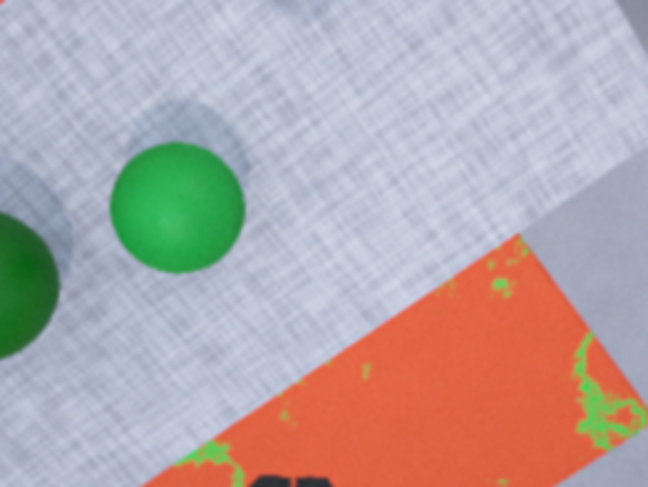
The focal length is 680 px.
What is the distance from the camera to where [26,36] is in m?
0.299

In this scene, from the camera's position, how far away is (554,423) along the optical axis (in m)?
0.339

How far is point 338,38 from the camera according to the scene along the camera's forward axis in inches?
11.58

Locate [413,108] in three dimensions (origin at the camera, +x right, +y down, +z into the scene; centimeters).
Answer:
(3.9, -5.9, 30.1)

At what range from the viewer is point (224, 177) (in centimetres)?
27.4

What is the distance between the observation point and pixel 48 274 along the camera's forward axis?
290 millimetres

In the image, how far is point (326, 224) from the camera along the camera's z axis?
316 millimetres

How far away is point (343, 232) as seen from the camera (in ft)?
1.039

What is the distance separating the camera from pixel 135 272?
32.5 cm

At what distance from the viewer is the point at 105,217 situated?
0.319 meters

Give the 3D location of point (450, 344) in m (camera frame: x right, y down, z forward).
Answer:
(0.062, 0.049, 0.330)
